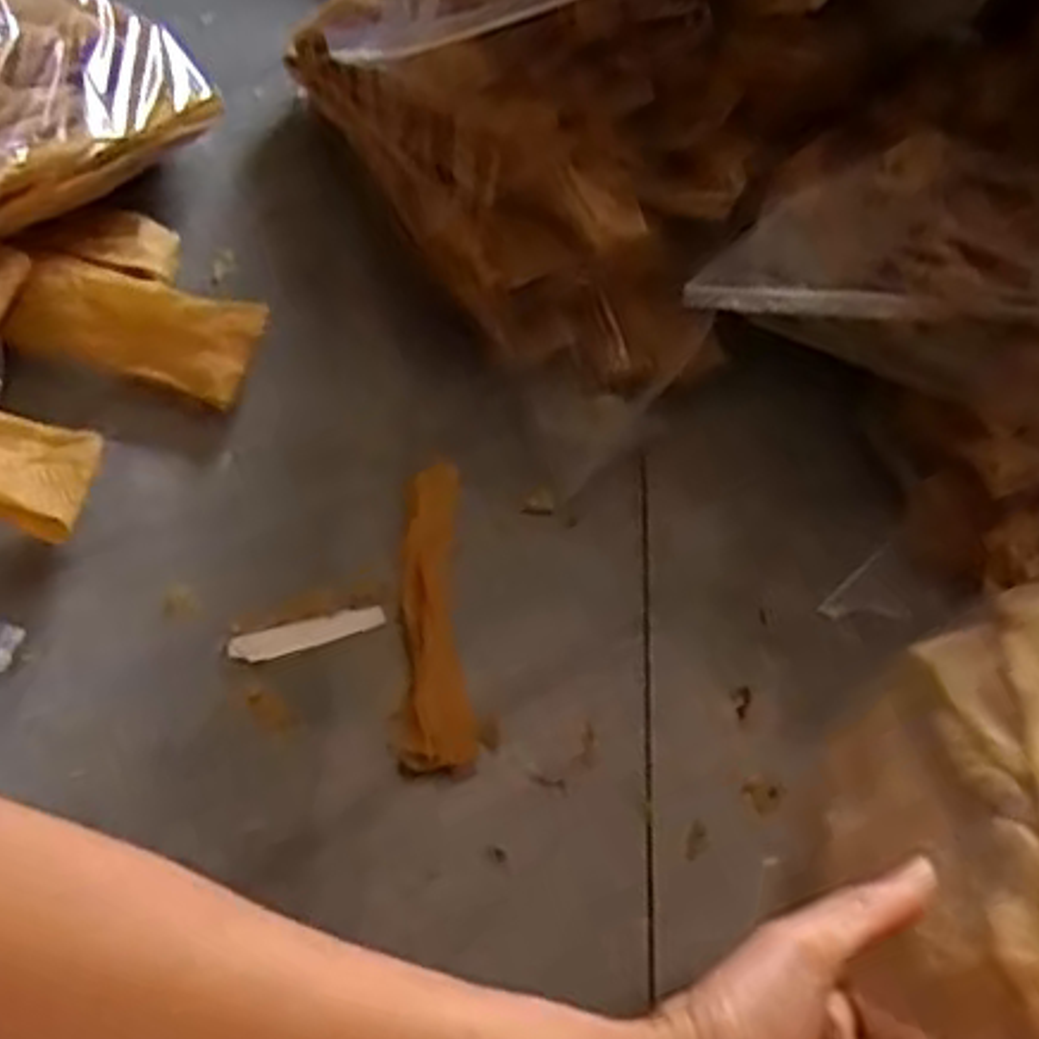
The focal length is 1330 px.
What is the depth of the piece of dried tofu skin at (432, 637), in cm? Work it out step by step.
Opposite edges: (440, 460), (438, 775)
Actual span: about 20.5 cm
Span in pixels = sqrt((440 - 438)^2 + (775 - 460)^2) = 315 px
Distance from the camera = focal length * actual span / span in pixels = 1330 * 20.5 / 315 = 86.6 cm
